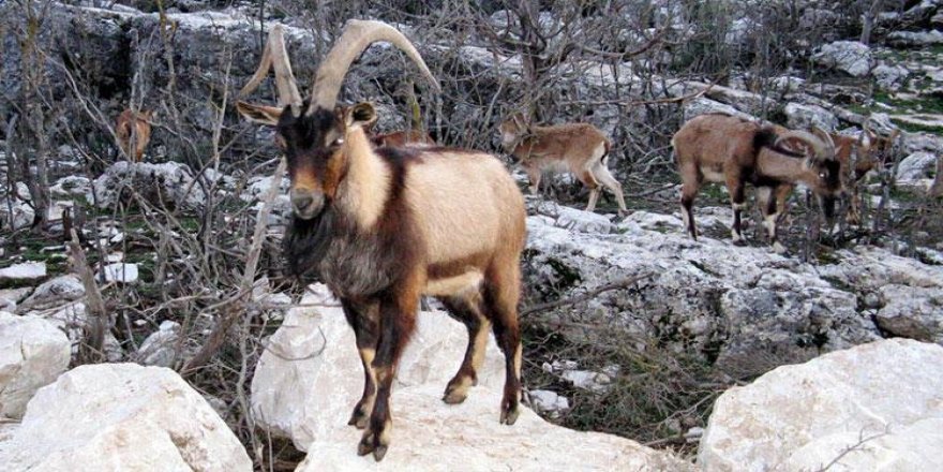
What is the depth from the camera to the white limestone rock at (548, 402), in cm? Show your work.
Opposite edges: (527, 393), (569, 408)
Real span across the line of sight ≈ 28.0 cm
Apparent span = √((569 - 527)² + (408 - 393)²) = 45 px
Focal length ≈ 1070 px
Depth = focal length · real span / apparent span = 1070 · 28.0 / 45 = 665.8 cm
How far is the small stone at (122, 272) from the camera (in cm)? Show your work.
Opposite edges: (103, 272), (138, 273)
Real span across the line of sight ≈ 25.4 cm
Apparent span = √((138 - 103)² + (273 - 272)²) = 35 px
Depth = focal length · real span / apparent span = 1070 · 25.4 / 35 = 776.5 cm
